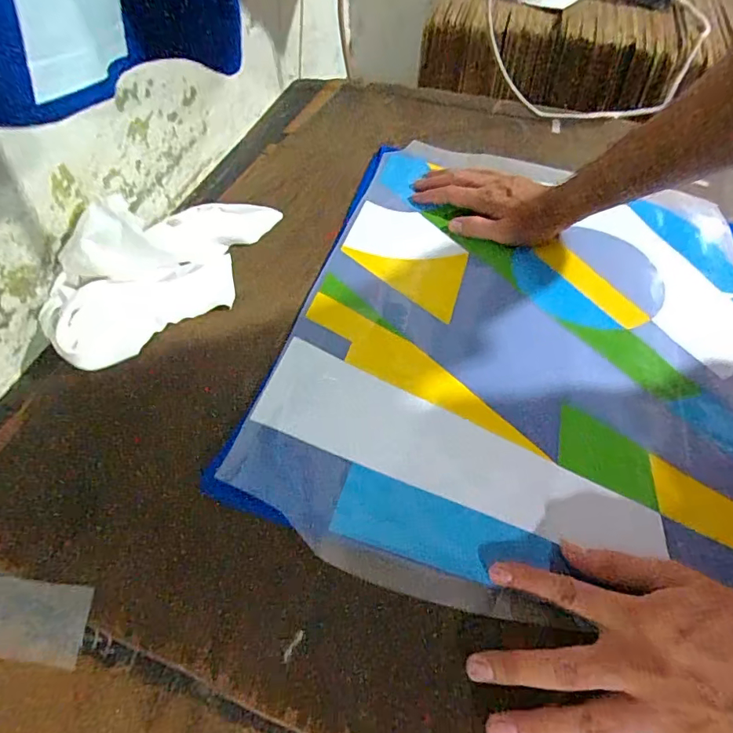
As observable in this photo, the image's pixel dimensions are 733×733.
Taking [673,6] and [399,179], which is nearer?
[399,179]

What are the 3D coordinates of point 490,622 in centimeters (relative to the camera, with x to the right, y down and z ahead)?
(7.8, 16.0, 29.3)

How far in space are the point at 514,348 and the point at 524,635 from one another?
0.24 m

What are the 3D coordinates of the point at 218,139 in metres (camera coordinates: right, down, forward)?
(-0.190, -0.292, 0.603)

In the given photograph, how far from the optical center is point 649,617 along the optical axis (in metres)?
0.27

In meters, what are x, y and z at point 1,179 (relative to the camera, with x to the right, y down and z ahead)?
(-0.271, -0.139, 0.348)

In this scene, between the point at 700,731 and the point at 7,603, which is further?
the point at 7,603

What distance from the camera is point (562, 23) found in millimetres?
786

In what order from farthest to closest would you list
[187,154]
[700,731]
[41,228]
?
[187,154] > [41,228] > [700,731]

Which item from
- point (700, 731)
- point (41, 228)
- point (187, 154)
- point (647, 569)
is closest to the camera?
point (700, 731)

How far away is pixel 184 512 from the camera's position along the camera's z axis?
335 mm

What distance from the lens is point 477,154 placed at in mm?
618

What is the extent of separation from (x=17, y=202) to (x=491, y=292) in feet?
1.37

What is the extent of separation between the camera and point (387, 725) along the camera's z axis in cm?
26.8

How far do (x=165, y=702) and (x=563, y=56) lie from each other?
0.98 meters

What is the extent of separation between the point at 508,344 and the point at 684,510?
189 millimetres

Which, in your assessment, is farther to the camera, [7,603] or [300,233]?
[300,233]

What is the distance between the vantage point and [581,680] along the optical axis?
0.861ft

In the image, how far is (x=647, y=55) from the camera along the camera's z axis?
76.9 cm

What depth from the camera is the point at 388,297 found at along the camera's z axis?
1.531 ft

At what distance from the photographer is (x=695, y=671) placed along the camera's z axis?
0.25 m

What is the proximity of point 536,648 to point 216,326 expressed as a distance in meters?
0.36

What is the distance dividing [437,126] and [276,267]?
354 mm
